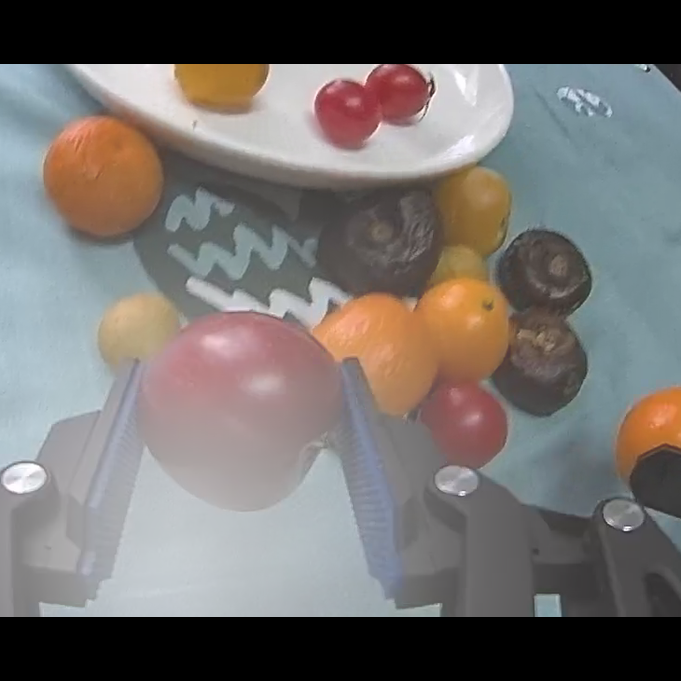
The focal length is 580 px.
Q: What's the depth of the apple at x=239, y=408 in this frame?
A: About 9.6 centimetres
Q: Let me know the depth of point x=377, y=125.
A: About 24.6 centimetres
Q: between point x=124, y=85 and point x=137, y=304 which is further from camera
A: Point x=124, y=85
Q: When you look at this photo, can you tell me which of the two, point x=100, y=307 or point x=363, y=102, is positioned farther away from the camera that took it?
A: Point x=363, y=102
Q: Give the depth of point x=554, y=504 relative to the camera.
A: About 20.0 centimetres
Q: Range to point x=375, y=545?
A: About 8.7 centimetres
